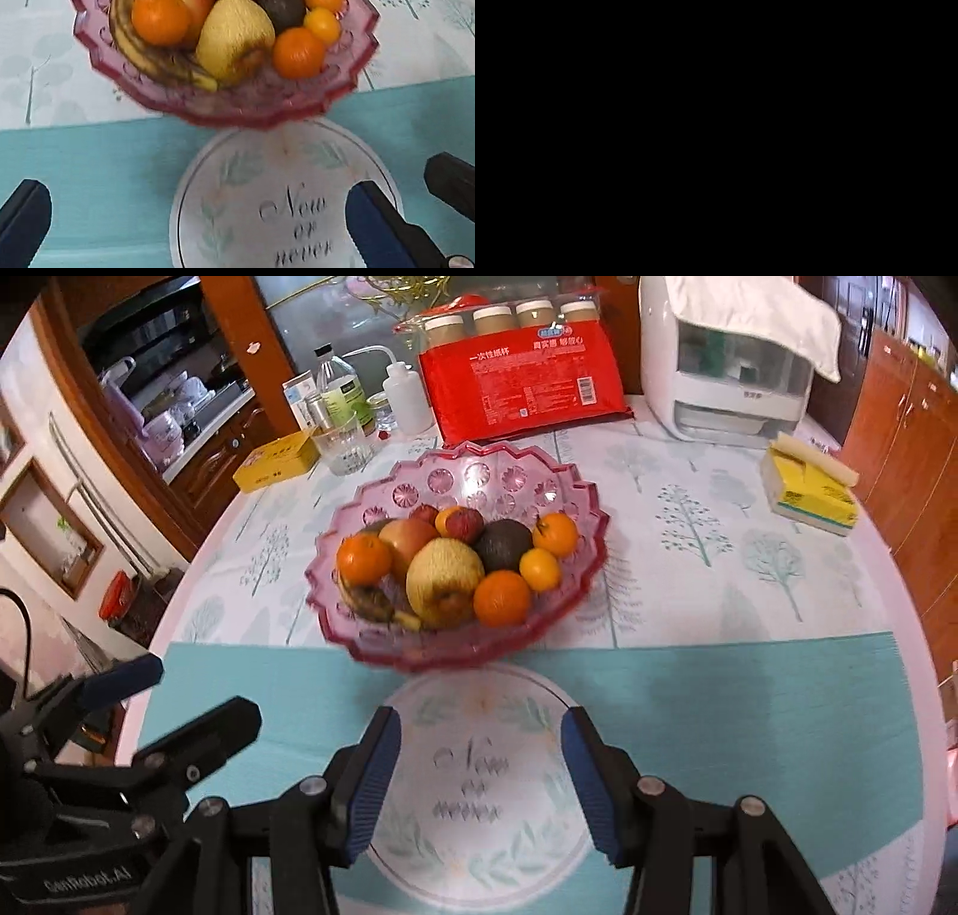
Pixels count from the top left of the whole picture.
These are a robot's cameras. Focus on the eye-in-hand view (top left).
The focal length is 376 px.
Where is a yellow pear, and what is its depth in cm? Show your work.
Pixel: (232, 38)
Opposite edges: (203, 69), (263, 10)
Size in the image = √((263 − 203)² + (69 − 10)²) = 84 px
Real size ≈ 6.9 cm
Distance = focal length × real size ÷ size in the image = 376 × 6.9 ÷ 84 = 30.9 cm
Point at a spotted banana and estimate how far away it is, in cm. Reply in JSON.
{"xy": [134, 44], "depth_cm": 28.8}
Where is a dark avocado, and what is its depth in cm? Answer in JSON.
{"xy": [282, 2], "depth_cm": 33.2}
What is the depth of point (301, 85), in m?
0.31
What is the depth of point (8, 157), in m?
0.30
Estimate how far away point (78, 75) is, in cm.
34.9
